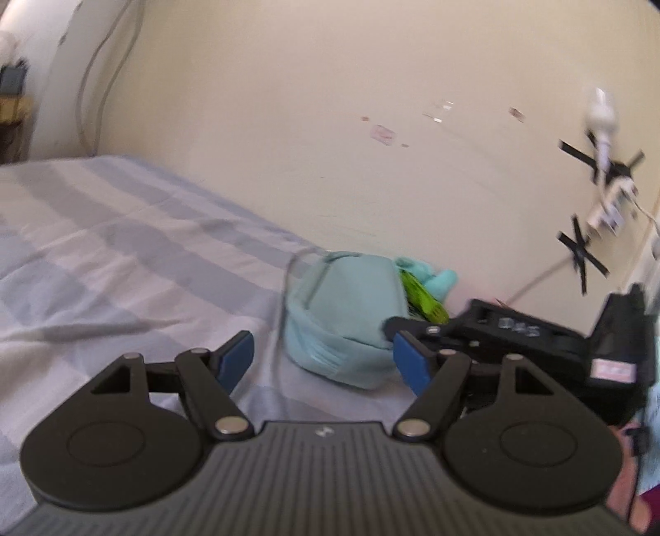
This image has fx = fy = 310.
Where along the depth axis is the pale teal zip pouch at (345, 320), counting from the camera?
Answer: 25.5cm.
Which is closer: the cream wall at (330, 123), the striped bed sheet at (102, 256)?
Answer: The striped bed sheet, I think.
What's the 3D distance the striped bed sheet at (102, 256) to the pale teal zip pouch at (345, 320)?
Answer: Around 21.1cm.
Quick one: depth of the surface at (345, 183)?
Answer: That's 49.2cm.
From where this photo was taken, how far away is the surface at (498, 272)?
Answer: I'd estimate 52.9cm.
